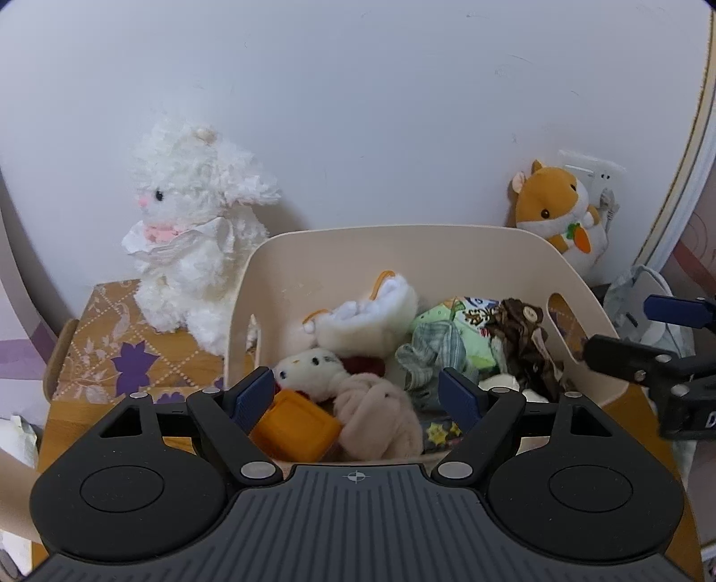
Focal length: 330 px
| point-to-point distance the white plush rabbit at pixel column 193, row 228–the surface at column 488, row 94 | 355 millimetres |
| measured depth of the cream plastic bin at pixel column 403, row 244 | 310 millimetres |
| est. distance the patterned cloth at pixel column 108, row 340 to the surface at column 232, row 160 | 278 millimetres |
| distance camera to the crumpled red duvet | not in the image |
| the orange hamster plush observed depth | 353 millimetres |
